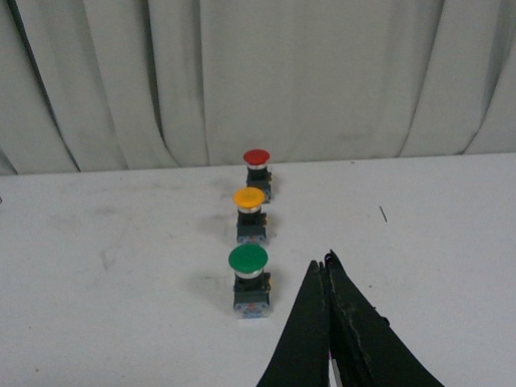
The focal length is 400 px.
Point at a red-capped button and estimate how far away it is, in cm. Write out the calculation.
Pixel: (255, 157)
Endpoints: (243, 157), (269, 157)
Apparent span = 269 - 243 = 26 px
Real span ≈ 3.5 cm
Depth = focal length × real span / apparent span = 400 × 3.5 / 26 = 53.8 cm
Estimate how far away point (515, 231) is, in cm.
52.6
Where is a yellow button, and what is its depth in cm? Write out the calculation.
Pixel: (248, 198)
Endpoints: (233, 198), (264, 198)
Apparent span = 264 - 233 = 31 px
Real span ≈ 3.6 cm
Depth = focal length × real span / apparent span = 400 × 3.6 / 31 = 46.5 cm
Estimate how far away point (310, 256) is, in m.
0.495
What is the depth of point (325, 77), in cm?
60.0
